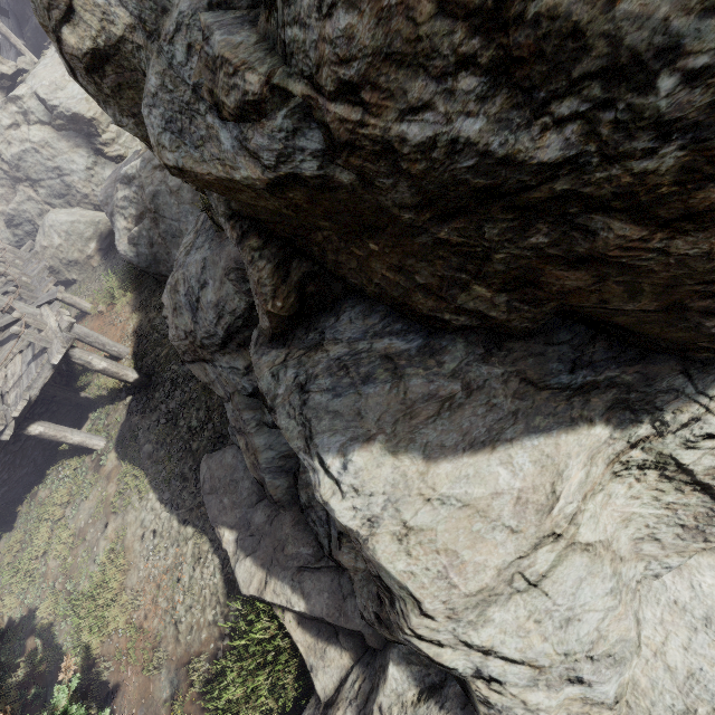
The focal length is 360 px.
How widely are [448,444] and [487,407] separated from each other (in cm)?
44

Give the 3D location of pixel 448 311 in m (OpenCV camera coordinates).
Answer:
(0.70, -0.36, 2.76)

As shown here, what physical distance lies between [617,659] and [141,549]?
352 inches

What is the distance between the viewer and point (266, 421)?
19.4 ft

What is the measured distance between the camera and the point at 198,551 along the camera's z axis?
7293 millimetres

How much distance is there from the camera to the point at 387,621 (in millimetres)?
3543

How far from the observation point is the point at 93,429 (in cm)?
1119

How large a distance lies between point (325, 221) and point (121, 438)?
10.7 meters

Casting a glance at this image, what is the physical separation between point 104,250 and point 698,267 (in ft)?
68.6

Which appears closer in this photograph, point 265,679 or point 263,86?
point 263,86

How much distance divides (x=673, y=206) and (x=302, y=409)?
2.93 m

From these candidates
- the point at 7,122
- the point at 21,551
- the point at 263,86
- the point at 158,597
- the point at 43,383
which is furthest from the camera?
the point at 7,122

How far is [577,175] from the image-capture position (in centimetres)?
150

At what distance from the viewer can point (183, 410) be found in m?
9.41

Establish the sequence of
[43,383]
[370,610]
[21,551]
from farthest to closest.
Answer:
1. [21,551]
2. [43,383]
3. [370,610]

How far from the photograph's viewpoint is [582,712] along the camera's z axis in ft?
9.09

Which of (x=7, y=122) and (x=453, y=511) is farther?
(x=7, y=122)

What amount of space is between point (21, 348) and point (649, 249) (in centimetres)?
1388

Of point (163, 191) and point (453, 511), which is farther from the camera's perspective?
point (163, 191)

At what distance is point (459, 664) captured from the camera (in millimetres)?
2891

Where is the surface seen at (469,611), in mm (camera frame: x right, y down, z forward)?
(864, 1956, 2752)

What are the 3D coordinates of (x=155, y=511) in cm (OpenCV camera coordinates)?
(-472, 359, 836)

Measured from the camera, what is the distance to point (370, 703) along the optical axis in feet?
12.8
